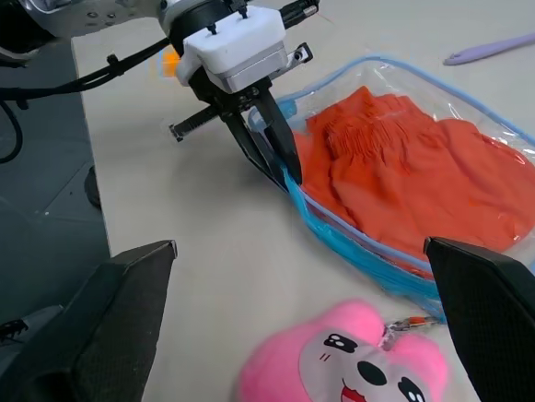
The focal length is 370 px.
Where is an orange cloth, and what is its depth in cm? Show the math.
Pixel: (407, 177)
Edges: (314, 115), (517, 239)
Size in the image = √((517 − 314)² + (239 − 115)²) = 238 px
Actual size ≈ 19.8 cm
Depth = focal length × actual size / size in the image = 370 × 19.8 / 238 = 30.8 cm
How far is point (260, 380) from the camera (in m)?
0.166
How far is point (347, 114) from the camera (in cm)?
32.8
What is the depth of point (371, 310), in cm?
21.0
